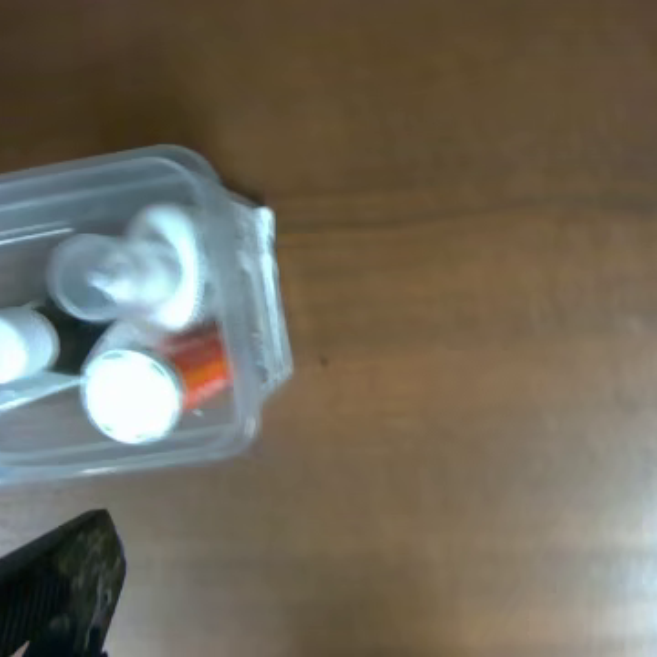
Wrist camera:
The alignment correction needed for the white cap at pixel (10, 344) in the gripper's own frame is 16.2 centimeters to the left and 3.5 centimeters down.
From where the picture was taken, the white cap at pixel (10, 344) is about 24.0 centimeters away.
